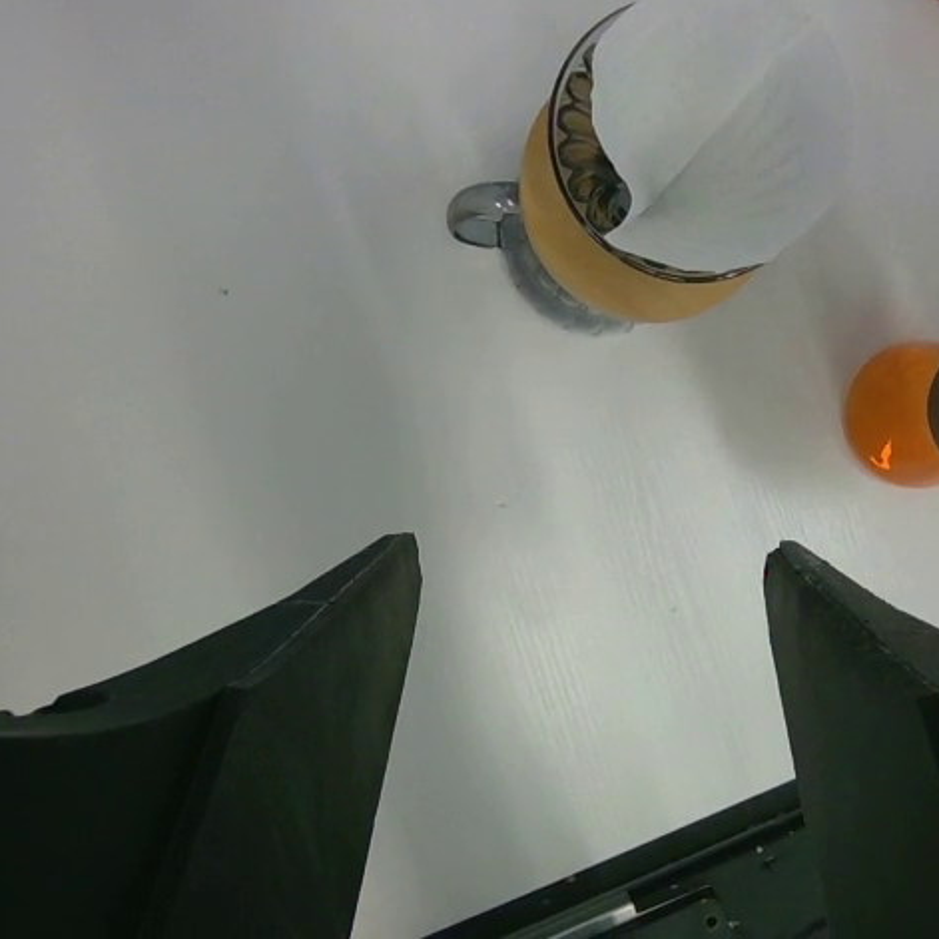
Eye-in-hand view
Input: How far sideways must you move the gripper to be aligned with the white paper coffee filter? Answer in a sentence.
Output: My estimate is 2.0 inches right.
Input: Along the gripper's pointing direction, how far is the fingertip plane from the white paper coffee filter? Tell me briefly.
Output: Approximately 9.2 inches.
